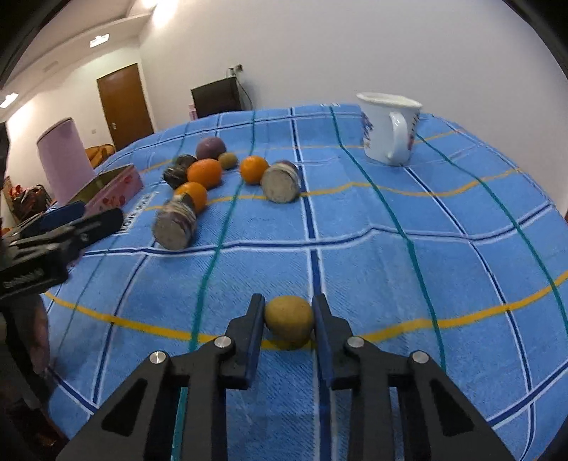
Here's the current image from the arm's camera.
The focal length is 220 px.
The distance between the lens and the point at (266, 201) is 223 mm.
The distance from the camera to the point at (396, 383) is 62 mm.
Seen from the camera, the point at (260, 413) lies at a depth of 87 mm.
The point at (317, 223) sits 187 mm from the camera.
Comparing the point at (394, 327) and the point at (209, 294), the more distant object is the point at (209, 294).
